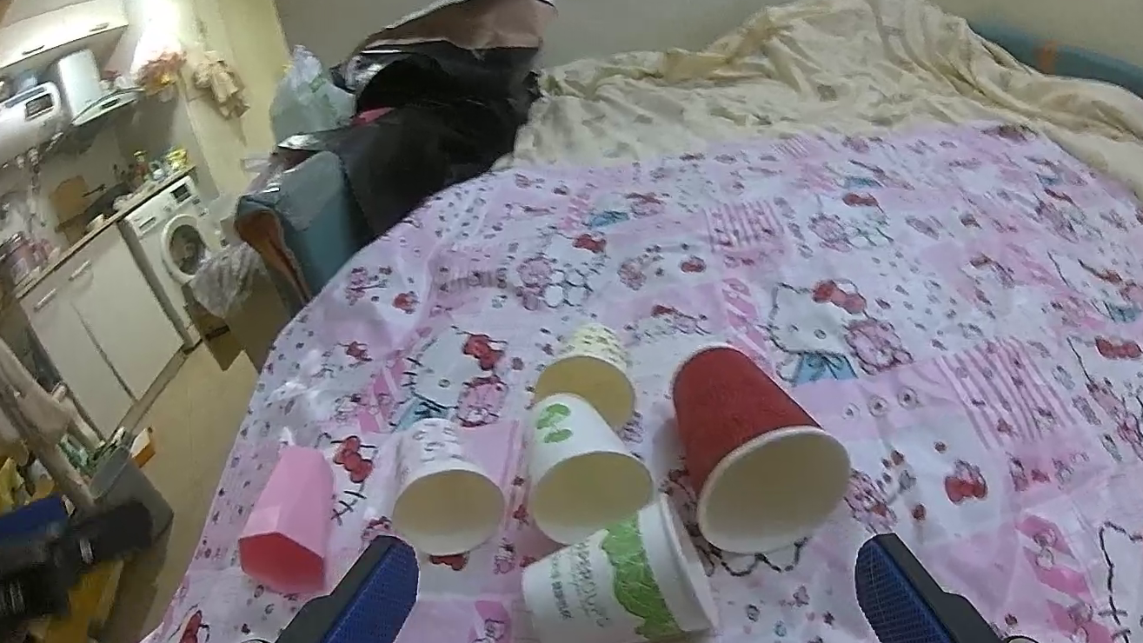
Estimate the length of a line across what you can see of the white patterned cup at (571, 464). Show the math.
Physical span ≈ 5.5 cm
Edges: (530, 485), (619, 440)
Apparent span = √((619 - 530)² + (485 - 440)²) = 100 px
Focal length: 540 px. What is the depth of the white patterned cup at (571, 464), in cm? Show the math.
Distance = focal length × physical span / apparent span = 540 × 5.5 / 100 = 29.7 cm
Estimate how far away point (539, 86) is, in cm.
138.7
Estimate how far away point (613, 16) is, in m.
1.369
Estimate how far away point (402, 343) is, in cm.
52.4
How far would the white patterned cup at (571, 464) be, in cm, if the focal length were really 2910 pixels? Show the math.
Distance = focal length × physical span / apparent span = 2910 × 5.5 / 100 = 160.1 cm
